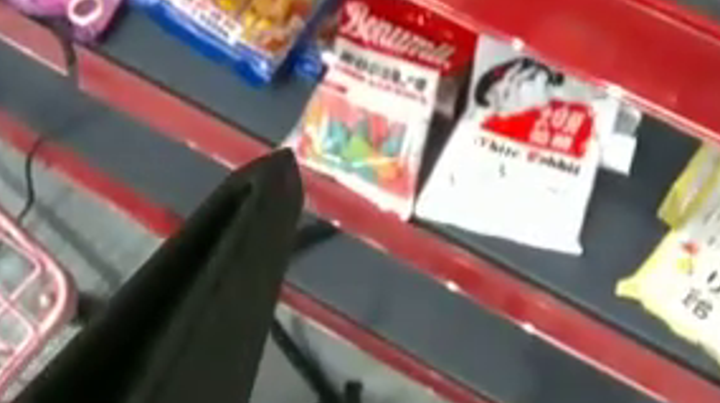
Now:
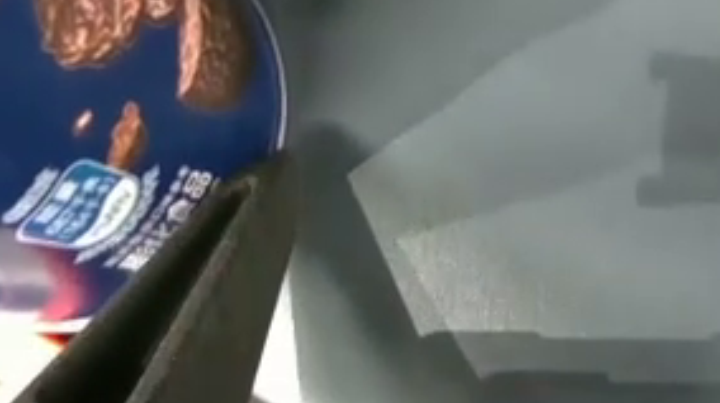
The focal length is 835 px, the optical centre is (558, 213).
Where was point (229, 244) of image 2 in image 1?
on the gripper
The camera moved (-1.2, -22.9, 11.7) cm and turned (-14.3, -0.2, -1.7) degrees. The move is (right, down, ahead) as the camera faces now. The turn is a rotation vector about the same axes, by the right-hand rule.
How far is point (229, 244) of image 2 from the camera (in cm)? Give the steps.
Same point in image 1: it moves with the camera, so can't triangulate
Estimated depth ≈ 10.2 cm
